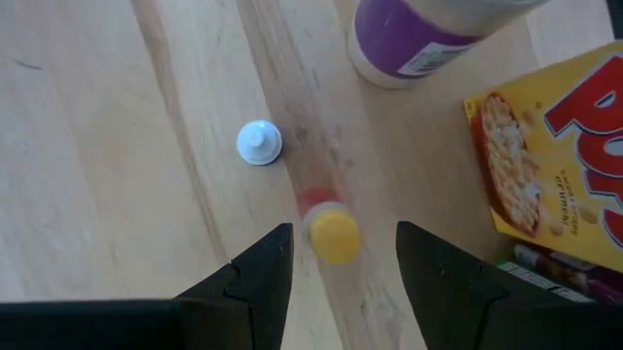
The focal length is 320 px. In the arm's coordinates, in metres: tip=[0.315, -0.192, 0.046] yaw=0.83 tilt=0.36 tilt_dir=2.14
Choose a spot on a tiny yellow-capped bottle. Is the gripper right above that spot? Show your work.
Tiny yellow-capped bottle: pixel (334, 234)
Spot straight below the gripper: (343, 233)
Offset right in the picture ≈ -0.005 m
Offset up in the picture ≈ 0.002 m
Picture right, in the arm's axes = (cos(yaw), sin(yaw)) = (cos(0.83), sin(0.83)) = (0.675, 0.738)
Picture up, in the arm's axes = (-sin(yaw), cos(yaw)) = (-0.738, 0.675)
Move = offset right × picture right + offset up × picture up = -0.005 × (0.675, 0.738) + 0.002 × (-0.738, 0.675) = (-0.005, -0.002) m
New position = tip + move = (0.315, -0.192) + (-0.005, -0.002) = (0.310, -0.194) m
Distance to move = √((-0.005)² + (-0.002)²) = 0.005 m
Lined up (within 0.02 m)? 0.005 < 0.02, so yes
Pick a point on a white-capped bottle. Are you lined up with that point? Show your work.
White-capped bottle: pixel (259, 143)
Spot straight below the gripper: (343, 233)
Offset right in the picture ≈ -0.029 m
Offset up in the picture ≈ 0.032 m
Picture right, in the arm's axes = (cos(yaw), sin(yaw)) = (cos(0.83), sin(0.83)) = (0.675, 0.738)
Picture up, in the arm's axes = (-sin(yaw), cos(yaw)) = (-0.738, 0.675)
Move = offset right × picture right + offset up × picture up = -0.029 × (0.675, 0.738) + 0.032 × (-0.738, 0.675) = (-0.043, 0.000) m
New position = tip + move = (0.315, -0.192) + (-0.043, 0.000) = (0.272, -0.192) m
Distance to move = √((-0.043)² + 0.000²) = 0.043 m
Lined up (within 0.02 m)? 0.043 ≥ 0.02, so no
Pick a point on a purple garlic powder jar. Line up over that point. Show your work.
Purple garlic powder jar: pixel (414, 39)
Spot straight below the gripper: (343, 233)
Offset right in the picture ≈ 0.022 m
Offset up in the picture ≈ 0.063 m
Picture right, in the arm's axes = (cos(yaw), sin(yaw)) = (cos(0.83), sin(0.83)) = (0.675, 0.738)
Picture up, in the arm's axes = (-sin(yaw), cos(yaw)) = (-0.738, 0.675)
Move = offset right × picture right + offset up × picture up = 0.022 × (0.675, 0.738) + 0.063 × (-0.738, 0.675) = (-0.032, 0.059) m
New position = tip + move = (0.315, -0.192) + (-0.032, 0.059) = (0.283, -0.133) m
Distance to move = √((-0.032)² + 0.059²) = 0.067 m
Lined up before moving (within 0.02 m)? 0.067 ≥ 0.02, so no
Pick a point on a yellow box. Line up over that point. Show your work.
Yellow box: pixel (555, 155)
Spot straight below the gripper: (343, 233)
Offset right in the picture ≈ 0.076 m
Offset up in the picture ≈ 0.027 m
Picture right, in the arm's axes = (cos(yaw), sin(yaw)) = (cos(0.83), sin(0.83)) = (0.675, 0.738)
Picture up, in the arm's axes = (-sin(yaw), cos(yaw)) = (-0.738, 0.675)
Move = offset right × picture right + offset up × picture up = 0.076 × (0.675, 0.738) + 0.027 × (-0.738, 0.675) = (0.031, 0.074) m
New position = tip + move = (0.315, -0.192) + (0.031, 0.074) = (0.346, -0.118) m
Distance to move = √(0.031² + 0.074²) = 0.080 m
Lined up before moving (within 0.02 m)? 0.080 ≥ 0.02, so no
